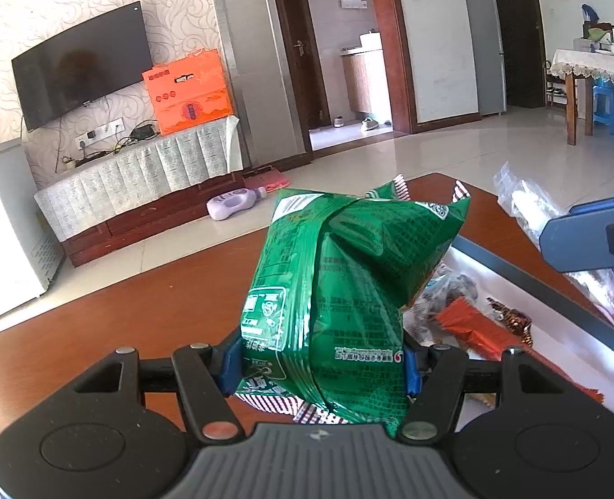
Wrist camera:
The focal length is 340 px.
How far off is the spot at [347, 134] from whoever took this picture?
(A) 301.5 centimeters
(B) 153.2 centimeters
A
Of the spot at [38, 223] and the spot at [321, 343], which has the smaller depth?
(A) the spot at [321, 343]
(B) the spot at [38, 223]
A
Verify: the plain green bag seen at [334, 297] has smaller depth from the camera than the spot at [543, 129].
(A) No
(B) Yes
B
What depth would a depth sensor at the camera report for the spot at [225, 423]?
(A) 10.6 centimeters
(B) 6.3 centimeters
B
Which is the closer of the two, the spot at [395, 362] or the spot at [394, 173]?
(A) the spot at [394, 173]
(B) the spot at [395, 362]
B
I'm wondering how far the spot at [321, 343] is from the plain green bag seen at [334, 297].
1.5 centimeters
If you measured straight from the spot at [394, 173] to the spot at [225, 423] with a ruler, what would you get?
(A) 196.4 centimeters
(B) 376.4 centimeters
A
